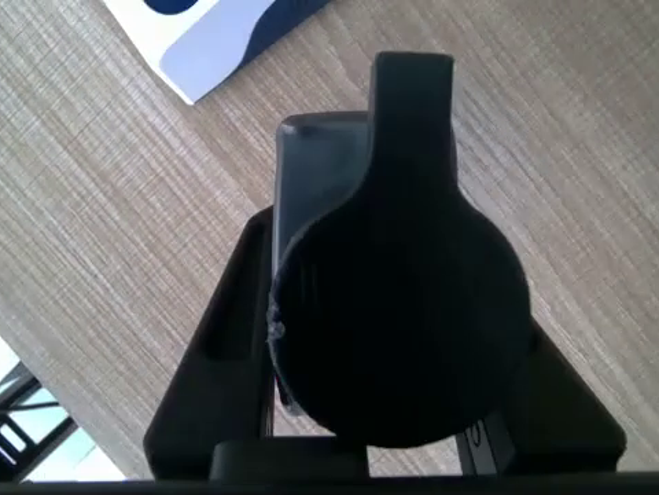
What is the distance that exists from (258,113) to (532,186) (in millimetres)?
121

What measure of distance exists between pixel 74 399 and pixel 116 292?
0.191ft

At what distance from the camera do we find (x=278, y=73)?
7.47 inches

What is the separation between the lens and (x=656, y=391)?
205mm

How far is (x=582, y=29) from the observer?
0.188 m

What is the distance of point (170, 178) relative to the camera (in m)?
0.195

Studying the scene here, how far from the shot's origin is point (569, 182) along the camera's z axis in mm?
194

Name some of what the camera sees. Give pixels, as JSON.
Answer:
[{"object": "grey box", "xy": [313, 156]}]

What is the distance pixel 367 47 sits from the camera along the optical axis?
18.9 cm

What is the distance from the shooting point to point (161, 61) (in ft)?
0.610

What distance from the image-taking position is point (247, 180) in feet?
0.638

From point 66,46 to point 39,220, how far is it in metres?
0.078

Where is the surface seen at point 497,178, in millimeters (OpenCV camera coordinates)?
(71, -30, 194)

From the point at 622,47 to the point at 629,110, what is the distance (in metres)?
0.026

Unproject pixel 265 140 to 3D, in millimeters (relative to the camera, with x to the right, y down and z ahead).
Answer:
(-28, -46, 193)
